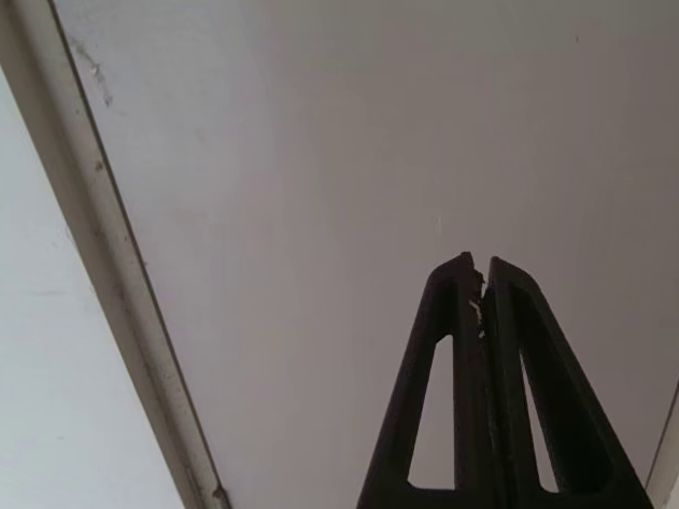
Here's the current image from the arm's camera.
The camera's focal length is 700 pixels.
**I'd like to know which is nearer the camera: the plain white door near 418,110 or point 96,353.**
the plain white door near 418,110

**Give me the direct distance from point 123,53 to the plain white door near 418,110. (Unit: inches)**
about 8.3 in

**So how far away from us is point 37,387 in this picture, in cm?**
about 71.2 cm

